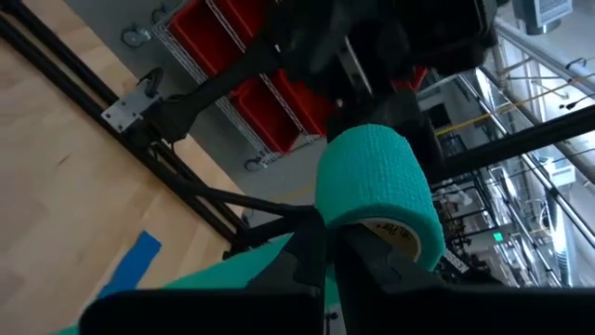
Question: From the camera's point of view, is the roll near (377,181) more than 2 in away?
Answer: yes

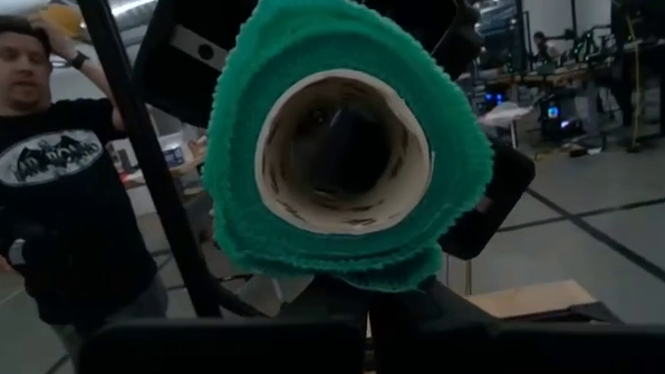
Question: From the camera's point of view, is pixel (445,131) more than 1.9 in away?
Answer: yes

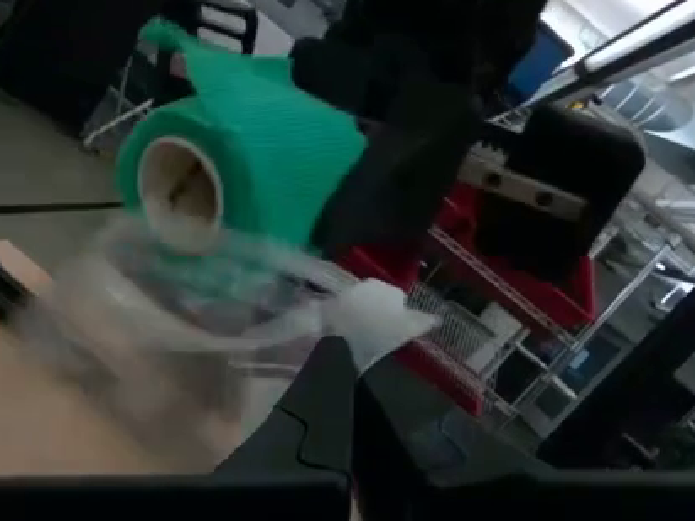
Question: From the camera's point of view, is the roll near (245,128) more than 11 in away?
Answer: no

